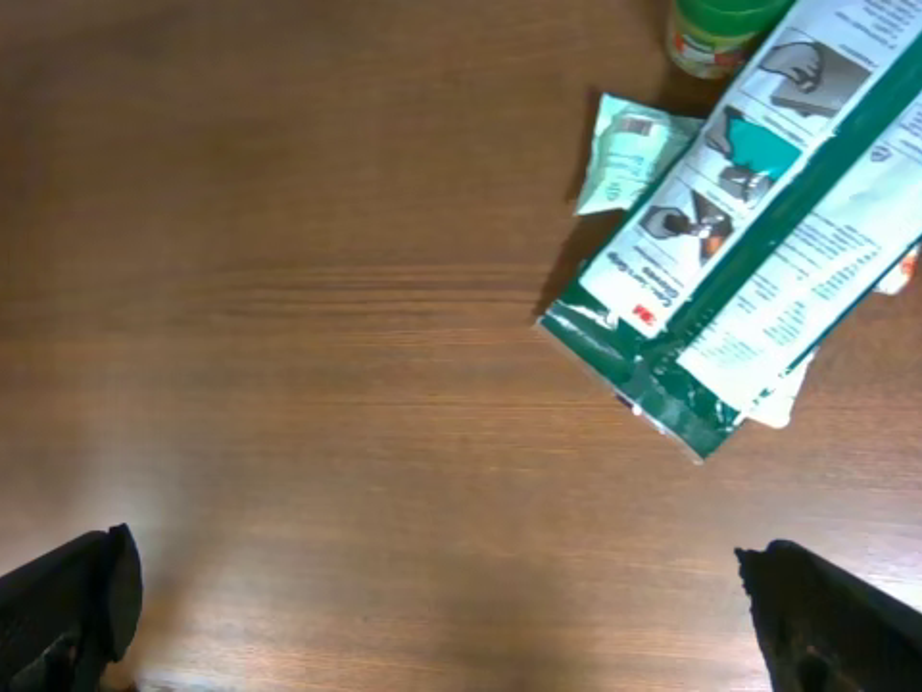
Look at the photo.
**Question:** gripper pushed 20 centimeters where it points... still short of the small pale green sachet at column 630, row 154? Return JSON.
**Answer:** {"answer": true}

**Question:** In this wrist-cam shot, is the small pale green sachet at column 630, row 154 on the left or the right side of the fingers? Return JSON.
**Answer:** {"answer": "right"}

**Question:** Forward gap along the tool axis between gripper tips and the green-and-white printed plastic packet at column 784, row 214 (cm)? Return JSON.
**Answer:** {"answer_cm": 28.5}

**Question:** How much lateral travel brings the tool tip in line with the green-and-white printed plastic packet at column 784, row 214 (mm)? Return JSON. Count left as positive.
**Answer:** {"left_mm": -201}

